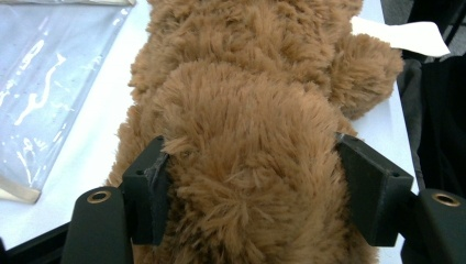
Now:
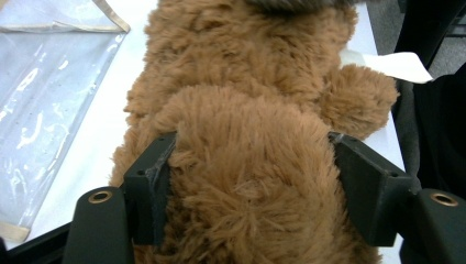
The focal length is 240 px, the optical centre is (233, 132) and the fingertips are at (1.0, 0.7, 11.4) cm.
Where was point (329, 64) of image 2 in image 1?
[339, 30]
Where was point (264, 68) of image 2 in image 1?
[269, 35]
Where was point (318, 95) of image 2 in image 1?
[327, 63]
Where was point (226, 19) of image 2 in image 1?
out of view
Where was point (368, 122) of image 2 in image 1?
[377, 93]
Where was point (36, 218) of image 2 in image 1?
[46, 182]
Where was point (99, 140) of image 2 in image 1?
[106, 110]
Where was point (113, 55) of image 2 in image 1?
[119, 28]
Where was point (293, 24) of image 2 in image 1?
out of view
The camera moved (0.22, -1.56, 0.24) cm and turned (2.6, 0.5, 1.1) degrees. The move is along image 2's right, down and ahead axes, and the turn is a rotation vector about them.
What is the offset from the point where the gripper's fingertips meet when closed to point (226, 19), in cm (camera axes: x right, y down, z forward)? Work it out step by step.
Same point in image 1: out of view, so can't triangulate
Estimated depth: about 12.0 cm
Right of the camera = (x - centre x) * depth / focal length = (226 - 233) * 12.0 / 240 = -0.3 cm
Down from the camera = (y - centre y) * depth / focal length = (19 - 132) * 12.0 / 240 = -5.7 cm
Offset = (right, down, depth) - fingertips = (-0.3, -5.7, 12.0) - (1.0, 0.7, 11.4) = (-1.3, -6.4, 0.6) cm
Between the fingers? no
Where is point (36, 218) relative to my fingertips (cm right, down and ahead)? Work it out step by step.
Same point in image 1: (46, 182)
Lens distortion: small
With the camera's turn undone = (46, 182) rotated by (-2.6, -0.5, -1.1) degrees = (42, 198)
Shift in y = 198 - 218 = -20 px
Pixels from centre = 198 - 132 = 66 px
Depth = (focal length * move down - pixels from centre * move ahead) / shift = (240 * (-1.56) - 66 * 0.24) / (-20) = (-374.4 - 15.84) / (-20) = -390.24 / (-20) = 19.5 cm
Right of the camera: about -16.2 cm
Down from the camera: about 7.1 cm
Offset = (right, down, depth) - fingertips = (-16.2, 7.1, 19.5) - (1.0, 0.7, 11.4) = (-17.2, 6.4, 8.1) cm
Between the fingers? no
